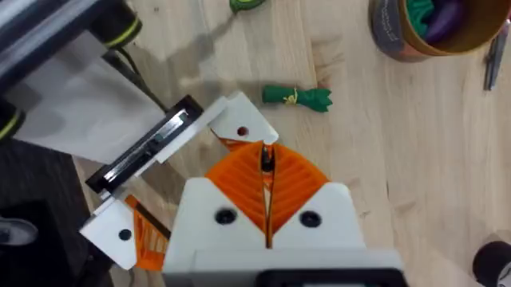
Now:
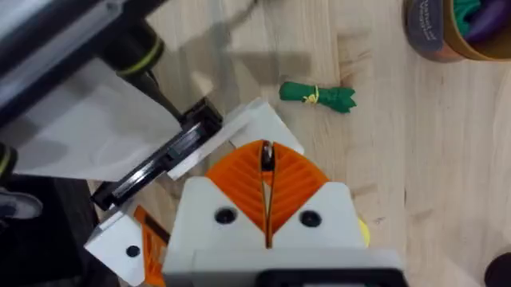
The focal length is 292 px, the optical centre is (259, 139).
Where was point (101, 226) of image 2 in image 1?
[94, 212]
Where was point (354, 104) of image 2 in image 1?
[331, 103]
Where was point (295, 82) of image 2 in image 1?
[276, 85]
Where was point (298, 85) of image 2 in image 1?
[278, 88]
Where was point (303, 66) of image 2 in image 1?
[281, 70]
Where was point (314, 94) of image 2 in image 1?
[293, 95]
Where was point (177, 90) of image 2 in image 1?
[166, 97]
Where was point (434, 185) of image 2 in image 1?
[414, 177]
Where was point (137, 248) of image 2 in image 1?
[129, 231]
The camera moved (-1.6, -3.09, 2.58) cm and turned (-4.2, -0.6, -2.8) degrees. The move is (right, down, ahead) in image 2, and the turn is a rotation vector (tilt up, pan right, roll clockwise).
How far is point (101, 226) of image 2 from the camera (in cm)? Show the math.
Same point in image 1: (94, 212)
Lens distortion: small
With the camera's turn undone = (94, 212) rotated by (4.2, 0.6, 2.8) degrees = (98, 181)
Disparity in y = 181 - 226 = -45 px
Pixels from centre = 181 - 139 = 42 px
Depth = (focal length * move down - pixels from centre * move ahead) / disparity = (292 * (-3.09) - 42 * 2.58) / (-45) = (-902.28 - 108.36) / (-45) = -1010.64 / (-45) = 22.5 cm
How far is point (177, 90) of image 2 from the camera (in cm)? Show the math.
Same point in image 1: (166, 97)
Lens distortion: small
With the camera's turn undone = (166, 97) rotated by (4.2, 0.6, 2.8) degrees = (171, 71)
Disparity in y = 71 - 90 = -19 px
Pixels from centre = 71 - 139 = -68 px
Depth = (focal length * move down - pixels from centre * move ahead) / disparity = (292 * (-3.09) - (-68) * 2.58) / (-19) = (-902.28 - (-175.44)) / (-19) = -726.84 / (-19) = 38.3 cm
